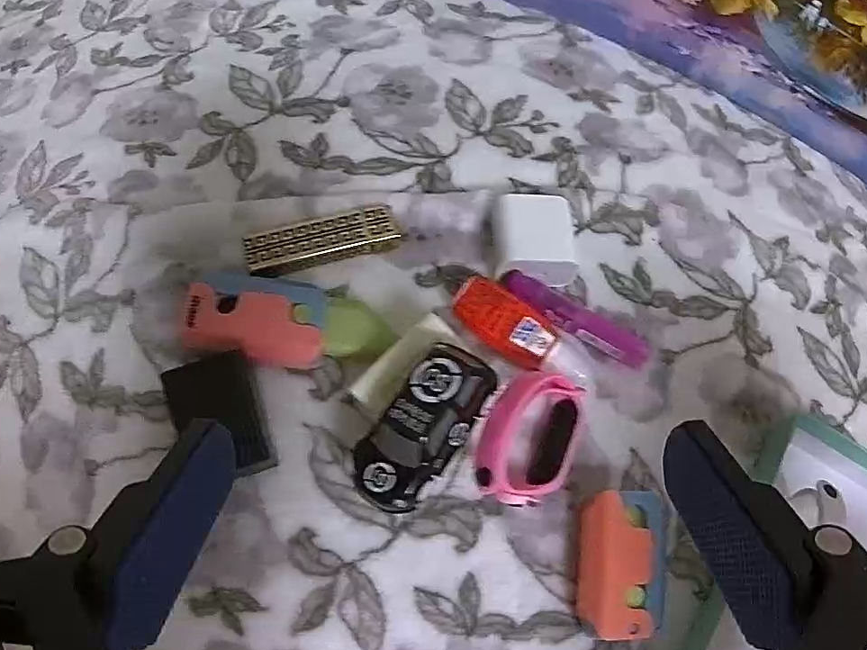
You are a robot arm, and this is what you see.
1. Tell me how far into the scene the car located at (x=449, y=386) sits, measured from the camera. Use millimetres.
206 millimetres
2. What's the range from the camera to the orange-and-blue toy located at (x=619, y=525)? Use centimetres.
21.5 centimetres
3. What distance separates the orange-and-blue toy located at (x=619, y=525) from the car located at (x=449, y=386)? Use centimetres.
10.1 centimetres
